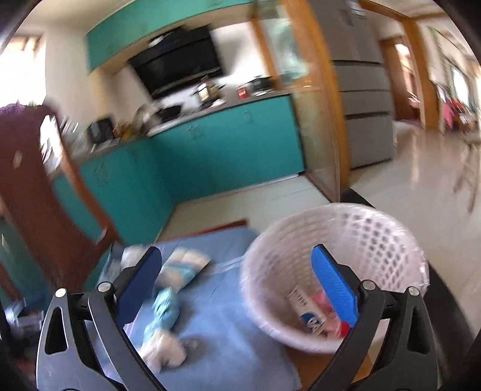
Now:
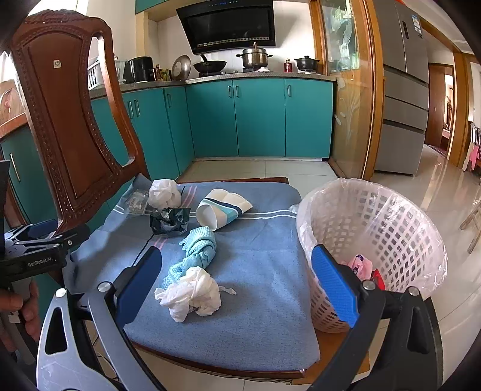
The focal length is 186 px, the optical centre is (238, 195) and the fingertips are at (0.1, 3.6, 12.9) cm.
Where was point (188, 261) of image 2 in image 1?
[155, 322]
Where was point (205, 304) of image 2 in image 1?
[170, 357]
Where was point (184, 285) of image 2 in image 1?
[150, 344]
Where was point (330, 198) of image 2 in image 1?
[285, 234]
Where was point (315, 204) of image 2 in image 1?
[267, 247]
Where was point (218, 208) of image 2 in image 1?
[175, 272]
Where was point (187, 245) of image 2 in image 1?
[155, 309]
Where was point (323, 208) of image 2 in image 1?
[280, 246]
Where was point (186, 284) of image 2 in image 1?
[151, 344]
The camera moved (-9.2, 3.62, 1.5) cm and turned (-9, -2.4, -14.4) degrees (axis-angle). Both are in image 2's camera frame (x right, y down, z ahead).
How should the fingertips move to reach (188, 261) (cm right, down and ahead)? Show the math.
Match in image 1: (155, 322)
Lens distortion: too large to triangulate
Depth by eye ≈ 23.1 cm
Right of the camera ≈ -6.7 cm
Down from the camera ≈ 8.8 cm
Offset = (right, down, depth) - fingertips = (-6.7, 8.8, 23.1) - (0.1, 3.6, 12.9) = (-6.8, 5.2, 10.2) cm
Would closing now pinch that exact spot? no
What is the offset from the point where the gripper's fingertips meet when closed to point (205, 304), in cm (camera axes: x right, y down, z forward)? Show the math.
Match in image 1: (170, 357)
Lens distortion: too large to triangulate
Depth by eye ≈ 18.1 cm
Right of the camera ≈ -3.7 cm
Down from the camera ≈ 12.3 cm
Offset = (right, down, depth) - fingertips = (-3.7, 12.3, 18.1) - (0.1, 3.6, 12.9) = (-3.8, 8.7, 5.2) cm
Would closing now pinch that exact spot? no
